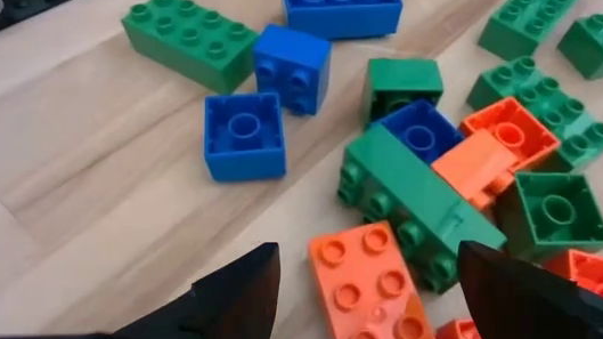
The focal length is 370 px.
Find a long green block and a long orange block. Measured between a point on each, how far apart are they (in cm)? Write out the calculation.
Long green block: at (417, 215), depth ≈ 12.9 cm
Long orange block: at (374, 306), depth ≈ 12.2 cm
Gap across the image ≈ 3.4 cm
Depth gap = 12.9 - 12.2 = 0.7 cm
Straight-line distance = sqrt(gap across the image^2 + depth gap^2) = sqrt(3.4^2 + 0.7^2) = 3.5 cm
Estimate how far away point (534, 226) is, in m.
0.148
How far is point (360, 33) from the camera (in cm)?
20.9
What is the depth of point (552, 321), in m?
0.067
